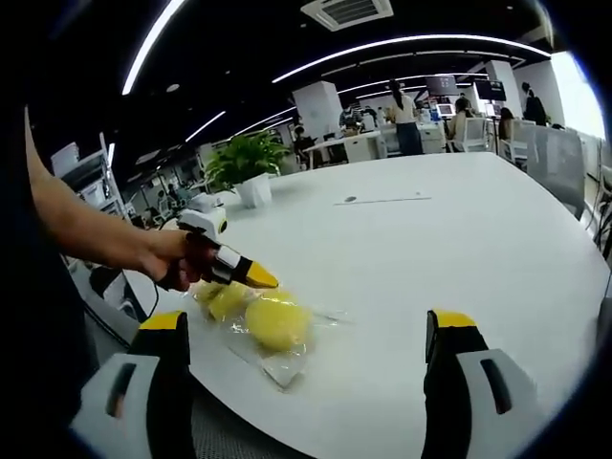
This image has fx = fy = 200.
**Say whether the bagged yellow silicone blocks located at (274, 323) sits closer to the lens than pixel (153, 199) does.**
Yes.

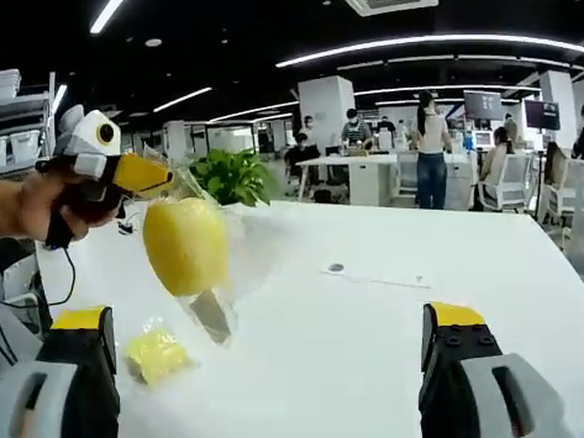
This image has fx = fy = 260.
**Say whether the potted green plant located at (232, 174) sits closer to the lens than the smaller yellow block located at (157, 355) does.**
No.

